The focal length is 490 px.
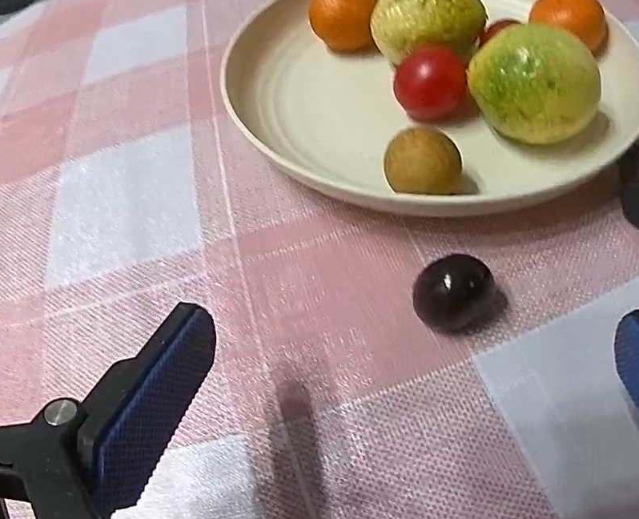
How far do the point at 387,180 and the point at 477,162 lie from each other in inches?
1.69

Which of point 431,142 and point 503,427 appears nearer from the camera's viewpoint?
point 503,427

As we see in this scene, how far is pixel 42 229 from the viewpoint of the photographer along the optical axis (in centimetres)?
20.8

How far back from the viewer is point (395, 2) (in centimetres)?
19.5

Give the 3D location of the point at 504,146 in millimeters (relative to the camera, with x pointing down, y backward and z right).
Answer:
(-46, -190, 76)

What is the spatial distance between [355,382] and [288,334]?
0.091 ft

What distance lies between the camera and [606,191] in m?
0.170

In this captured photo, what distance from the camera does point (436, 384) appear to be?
144 millimetres

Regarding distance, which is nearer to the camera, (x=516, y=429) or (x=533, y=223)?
(x=516, y=429)

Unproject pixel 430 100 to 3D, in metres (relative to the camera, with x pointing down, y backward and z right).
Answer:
(-0.063, -0.186, 0.044)

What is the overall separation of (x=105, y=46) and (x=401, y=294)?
0.911 feet

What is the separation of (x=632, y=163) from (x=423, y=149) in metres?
0.081

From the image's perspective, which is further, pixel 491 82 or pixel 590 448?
pixel 491 82

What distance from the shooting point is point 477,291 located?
0.140 meters

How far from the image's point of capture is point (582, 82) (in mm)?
155

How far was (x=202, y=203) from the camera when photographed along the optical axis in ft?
0.663

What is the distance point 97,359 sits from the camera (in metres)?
0.166

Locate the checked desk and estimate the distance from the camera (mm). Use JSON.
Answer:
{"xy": [105, 145], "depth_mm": 236}
